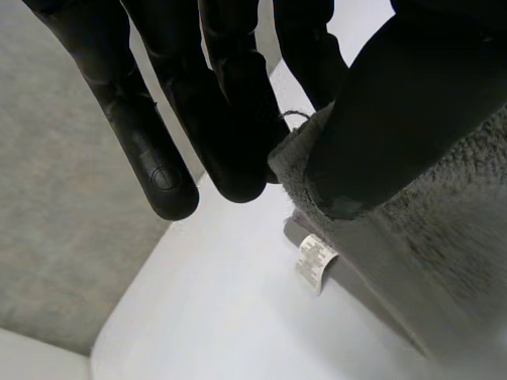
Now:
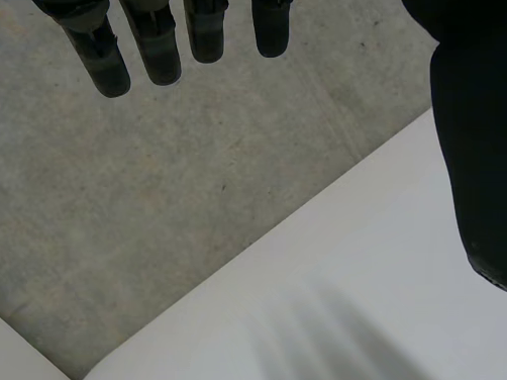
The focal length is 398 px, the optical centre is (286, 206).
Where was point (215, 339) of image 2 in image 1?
[189, 268]
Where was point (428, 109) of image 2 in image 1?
hidden
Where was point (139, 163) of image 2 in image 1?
[66, 154]
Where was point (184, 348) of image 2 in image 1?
[167, 286]
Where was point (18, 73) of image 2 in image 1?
out of view
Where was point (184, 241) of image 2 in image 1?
[132, 208]
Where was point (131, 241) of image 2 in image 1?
[86, 223]
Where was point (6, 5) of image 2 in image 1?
out of view
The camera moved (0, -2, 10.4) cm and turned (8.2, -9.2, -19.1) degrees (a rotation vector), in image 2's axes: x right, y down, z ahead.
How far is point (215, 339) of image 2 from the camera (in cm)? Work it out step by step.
Match in image 1: (189, 268)
Lens distortion: small
Without the rotation = (189, 268) rotated by (-8.2, 9.2, 19.1) degrees = (228, 299)
Disparity in y = 299 - 339 = -40 px
Pixels from centre = 299 - 206 = 93 px
Depth = (focal length * move down - pixels from centre * move ahead) / disparity = (398 * (-2) - 93 * 10.4) / (-40) = (-796 - 967.2) / (-40) = -1763.2 / (-40) = 44.1 cm
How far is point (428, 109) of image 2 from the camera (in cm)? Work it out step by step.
Match in image 1: hidden, so can't triangulate
Depth by eye ~ 66.6 cm
